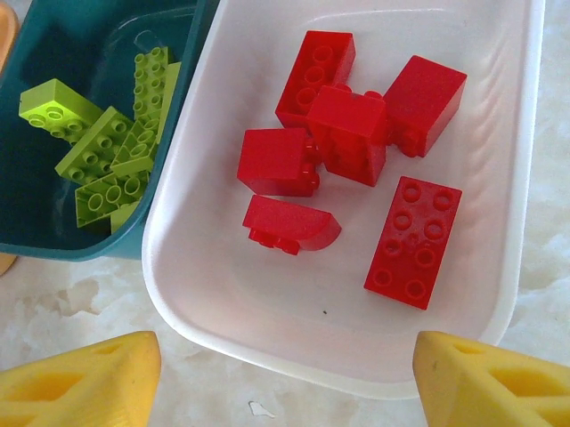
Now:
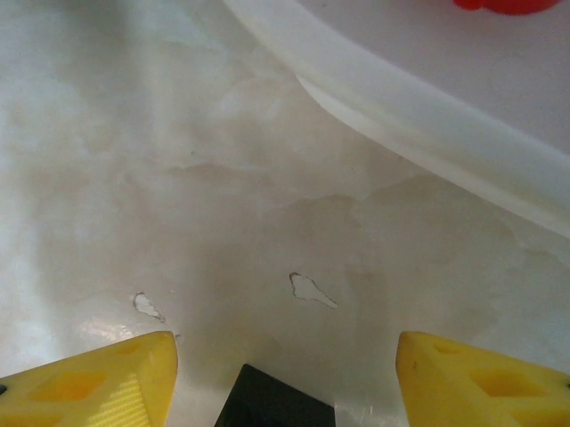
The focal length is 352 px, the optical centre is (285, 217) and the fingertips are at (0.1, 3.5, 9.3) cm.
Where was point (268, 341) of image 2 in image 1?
out of view
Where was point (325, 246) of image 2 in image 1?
[262, 382]
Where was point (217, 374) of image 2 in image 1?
out of view
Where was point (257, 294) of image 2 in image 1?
[234, 417]
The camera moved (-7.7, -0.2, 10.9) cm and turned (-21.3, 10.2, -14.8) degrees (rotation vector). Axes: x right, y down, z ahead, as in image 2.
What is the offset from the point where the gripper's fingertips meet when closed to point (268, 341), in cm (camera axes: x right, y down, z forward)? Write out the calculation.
In image 1: out of view, so can't triangulate
Depth by eye ≈ 10.9 cm
Right of the camera = (x - centre x) × depth / focal length = (268 - 285) × 10.9 / 352 = -0.5 cm
Down from the camera = (y - centre y) × depth / focal length = (341 - 217) × 10.9 / 352 = 3.8 cm
From the fingertips = (right, down, depth) - fingertips = (-0.5, 3.8, 10.9) - (0.1, 3.5, 9.3) = (-0.6, 0.3, 1.6) cm
Is that point where the fingertips would close? maybe
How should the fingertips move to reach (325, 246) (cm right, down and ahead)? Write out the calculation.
In image 1: (262, 382)
Lens distortion: small
Corrected for the turn = (262, 382) rotated by (21.3, -10.2, 14.8) degrees = (179, 226)
Shift in x = 179 - 325 = -146 px
Pixels from centre = 179 - 285 = -106 px
Depth = (focal length × move right - pixels from centre × move ahead) / shift = (352 × (-7.7) - (-106) × 10.9) / (-146) = (-2710.4 - (-1155.4)) / (-146) = -1555 / (-146) = 10.7 cm
Right of the camera = (x - centre x) × depth / focal length = (325 - 285) × 10.7 / 352 = 1.2 cm
Down from the camera = (y - centre y) × depth / focal length = (246 - 217) × 10.7 / 352 = 0.9 cm
From the fingertips = (right, down, depth) - fingertips = (1.2, 0.9, 10.7) - (0.1, 3.5, 9.3) = (1.1, -2.6, 1.4) cm
Is that point where the fingertips would close? no
